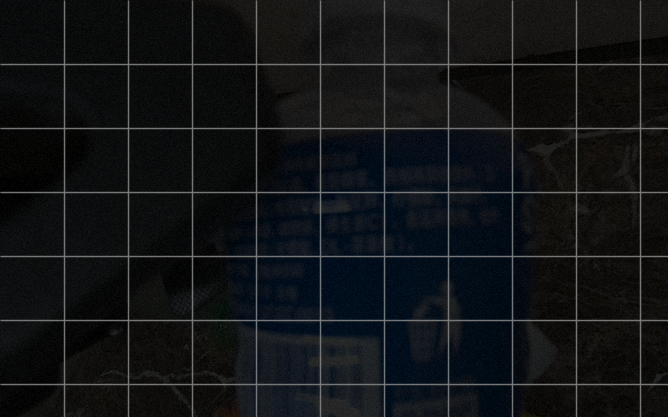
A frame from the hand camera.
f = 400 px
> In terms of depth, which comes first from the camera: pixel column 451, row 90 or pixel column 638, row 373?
Pixel column 451, row 90.
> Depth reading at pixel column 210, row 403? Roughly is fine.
446 millimetres.
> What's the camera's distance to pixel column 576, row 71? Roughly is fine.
367 millimetres.
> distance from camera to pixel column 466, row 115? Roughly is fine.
60 millimetres.
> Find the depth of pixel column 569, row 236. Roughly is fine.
303 millimetres.
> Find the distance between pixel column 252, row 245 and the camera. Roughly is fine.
62 millimetres.
